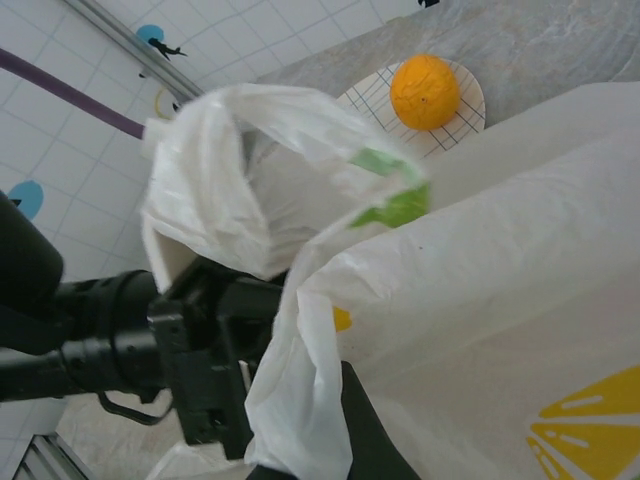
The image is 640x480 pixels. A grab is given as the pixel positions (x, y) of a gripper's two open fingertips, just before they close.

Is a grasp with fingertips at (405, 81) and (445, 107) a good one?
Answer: Yes

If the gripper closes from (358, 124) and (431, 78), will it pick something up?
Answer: No

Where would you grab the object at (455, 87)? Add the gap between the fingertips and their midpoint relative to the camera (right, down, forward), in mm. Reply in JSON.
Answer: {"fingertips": [[385, 116], [465, 66]], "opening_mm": 87, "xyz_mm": [100, -148, 388]}

